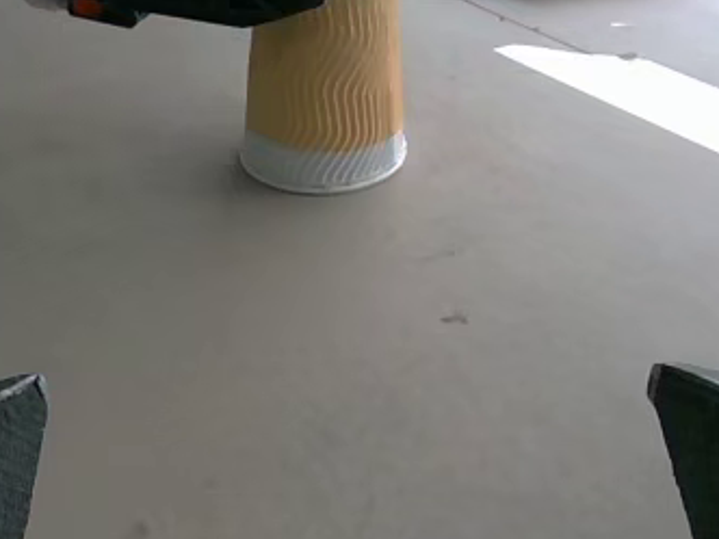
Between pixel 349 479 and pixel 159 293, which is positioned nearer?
pixel 349 479

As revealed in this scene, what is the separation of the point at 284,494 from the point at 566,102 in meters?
0.254

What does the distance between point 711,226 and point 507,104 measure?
0.378 ft

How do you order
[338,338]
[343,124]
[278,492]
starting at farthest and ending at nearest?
[343,124] → [338,338] → [278,492]

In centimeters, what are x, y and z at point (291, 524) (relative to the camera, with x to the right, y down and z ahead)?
(-1.7, 6.5, 21.3)

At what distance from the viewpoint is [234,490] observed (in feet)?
0.726

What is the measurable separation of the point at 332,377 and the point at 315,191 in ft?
0.345

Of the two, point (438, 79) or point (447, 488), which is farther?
point (438, 79)

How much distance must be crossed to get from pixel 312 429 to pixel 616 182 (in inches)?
6.92

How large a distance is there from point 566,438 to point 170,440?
11.0 centimetres

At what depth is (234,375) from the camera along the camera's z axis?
256 mm

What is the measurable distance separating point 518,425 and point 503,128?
17.8 centimetres

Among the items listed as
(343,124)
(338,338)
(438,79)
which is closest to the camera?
(338,338)

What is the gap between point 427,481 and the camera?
0.743ft

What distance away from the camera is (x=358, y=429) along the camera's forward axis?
0.241 m

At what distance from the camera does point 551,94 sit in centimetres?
41.3

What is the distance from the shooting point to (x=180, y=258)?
0.305 m

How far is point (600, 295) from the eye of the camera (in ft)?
0.952

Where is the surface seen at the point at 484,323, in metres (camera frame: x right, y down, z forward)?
(0.039, 0.018, 0.278)

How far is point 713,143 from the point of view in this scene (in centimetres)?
37.5

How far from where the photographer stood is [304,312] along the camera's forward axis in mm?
281

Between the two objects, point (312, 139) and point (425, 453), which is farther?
point (312, 139)

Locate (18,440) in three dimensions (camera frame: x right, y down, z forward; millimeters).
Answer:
(-37, 19, 89)
